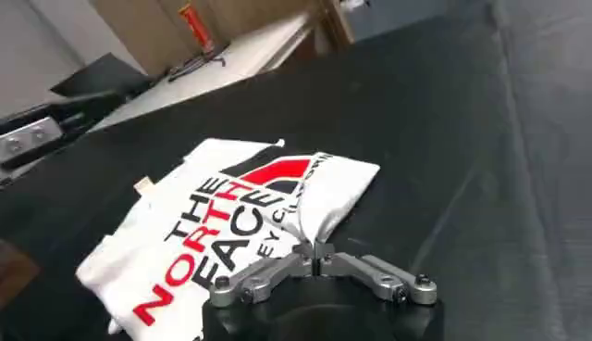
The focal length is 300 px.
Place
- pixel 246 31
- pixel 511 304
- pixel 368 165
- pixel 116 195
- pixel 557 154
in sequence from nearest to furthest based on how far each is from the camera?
1. pixel 511 304
2. pixel 557 154
3. pixel 368 165
4. pixel 116 195
5. pixel 246 31

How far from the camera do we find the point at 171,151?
58.7 centimetres

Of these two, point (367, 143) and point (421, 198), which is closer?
point (421, 198)

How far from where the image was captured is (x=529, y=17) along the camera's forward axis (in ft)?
1.12

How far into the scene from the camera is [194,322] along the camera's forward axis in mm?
210

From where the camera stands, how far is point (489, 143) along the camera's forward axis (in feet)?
0.77

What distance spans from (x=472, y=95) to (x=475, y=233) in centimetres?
16.3

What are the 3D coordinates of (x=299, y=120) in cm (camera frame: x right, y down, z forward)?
(0.2, -7.5, 42.5)

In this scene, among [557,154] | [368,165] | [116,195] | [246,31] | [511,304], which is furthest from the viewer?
[246,31]

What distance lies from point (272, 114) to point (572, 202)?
1.283ft

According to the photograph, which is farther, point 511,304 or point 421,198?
point 421,198

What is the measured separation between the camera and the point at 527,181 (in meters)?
0.19

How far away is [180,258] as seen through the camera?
0.27 m

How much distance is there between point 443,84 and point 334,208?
200 millimetres

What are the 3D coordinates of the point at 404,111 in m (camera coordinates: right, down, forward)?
(0.114, -0.067, 0.323)

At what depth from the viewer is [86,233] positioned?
47.6 cm

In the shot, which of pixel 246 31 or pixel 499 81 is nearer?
pixel 499 81

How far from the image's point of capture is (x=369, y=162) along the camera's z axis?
0.931 feet

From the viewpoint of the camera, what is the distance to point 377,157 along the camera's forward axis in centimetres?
28.5

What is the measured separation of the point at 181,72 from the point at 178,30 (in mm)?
542

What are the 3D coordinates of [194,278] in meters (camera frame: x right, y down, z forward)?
(-0.083, 0.083, 0.242)

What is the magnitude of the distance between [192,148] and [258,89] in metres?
0.19
